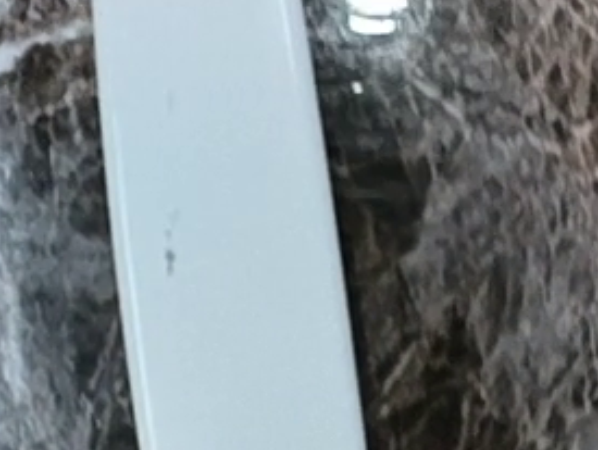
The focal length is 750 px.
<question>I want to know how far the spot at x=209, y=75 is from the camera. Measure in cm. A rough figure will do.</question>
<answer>10</answer>
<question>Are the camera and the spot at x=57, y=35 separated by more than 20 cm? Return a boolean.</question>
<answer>false</answer>
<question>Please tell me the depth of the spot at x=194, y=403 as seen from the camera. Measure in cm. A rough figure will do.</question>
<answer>9</answer>
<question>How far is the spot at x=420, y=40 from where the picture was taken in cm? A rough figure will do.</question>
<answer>10</answer>
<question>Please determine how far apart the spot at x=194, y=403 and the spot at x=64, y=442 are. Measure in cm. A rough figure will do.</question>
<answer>2</answer>
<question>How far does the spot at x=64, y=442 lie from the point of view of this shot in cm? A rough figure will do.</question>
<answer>9</answer>
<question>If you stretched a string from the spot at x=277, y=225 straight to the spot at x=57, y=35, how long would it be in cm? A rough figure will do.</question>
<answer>4</answer>
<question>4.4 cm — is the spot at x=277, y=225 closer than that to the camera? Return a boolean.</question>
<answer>false</answer>
